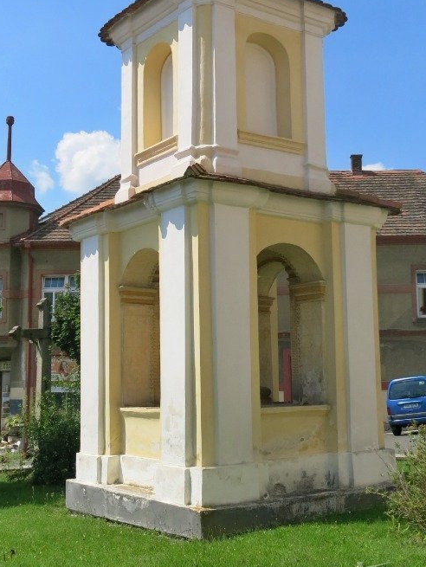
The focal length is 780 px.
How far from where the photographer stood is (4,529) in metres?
9.87

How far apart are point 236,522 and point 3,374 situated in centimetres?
2253

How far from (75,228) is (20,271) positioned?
1847 centimetres

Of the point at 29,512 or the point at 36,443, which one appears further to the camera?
the point at 36,443

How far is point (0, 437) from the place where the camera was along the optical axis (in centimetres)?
2556

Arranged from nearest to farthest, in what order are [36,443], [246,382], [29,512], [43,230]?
1. [246,382]
2. [29,512]
3. [36,443]
4. [43,230]

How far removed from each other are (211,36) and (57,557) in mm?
6289

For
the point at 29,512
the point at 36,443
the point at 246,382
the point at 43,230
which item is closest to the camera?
the point at 246,382

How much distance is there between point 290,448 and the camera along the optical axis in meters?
9.64

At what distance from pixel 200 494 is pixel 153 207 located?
3.46m

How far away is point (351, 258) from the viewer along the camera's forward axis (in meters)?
10.3

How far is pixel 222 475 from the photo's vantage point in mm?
8686

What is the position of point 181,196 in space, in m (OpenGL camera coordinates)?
(-0.37, 1.02, -9.12)

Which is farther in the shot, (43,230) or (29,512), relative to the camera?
(43,230)

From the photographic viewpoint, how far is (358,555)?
23.3ft

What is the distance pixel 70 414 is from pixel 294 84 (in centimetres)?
700

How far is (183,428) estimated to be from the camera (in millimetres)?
8852

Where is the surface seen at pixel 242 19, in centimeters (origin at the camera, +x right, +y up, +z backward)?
(39, 345, -1009)

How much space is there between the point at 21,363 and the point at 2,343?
3.26ft

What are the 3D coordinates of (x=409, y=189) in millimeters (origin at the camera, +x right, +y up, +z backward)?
(7738, 3709, -30305)

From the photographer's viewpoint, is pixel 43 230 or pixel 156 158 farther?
pixel 43 230

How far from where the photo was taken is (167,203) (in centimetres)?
939

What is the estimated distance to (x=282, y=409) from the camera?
374 inches
